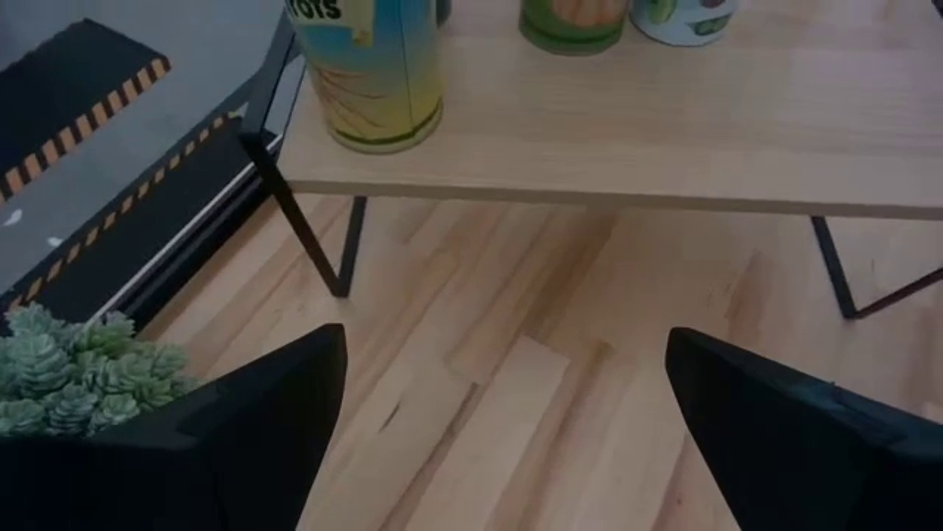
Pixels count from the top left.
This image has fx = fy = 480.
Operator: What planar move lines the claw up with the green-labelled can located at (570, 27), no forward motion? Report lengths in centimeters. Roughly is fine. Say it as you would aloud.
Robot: Right by five centimetres; up by nine centimetres.
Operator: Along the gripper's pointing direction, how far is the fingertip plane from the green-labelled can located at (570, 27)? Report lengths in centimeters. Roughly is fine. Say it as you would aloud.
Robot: Twenty-two centimetres.
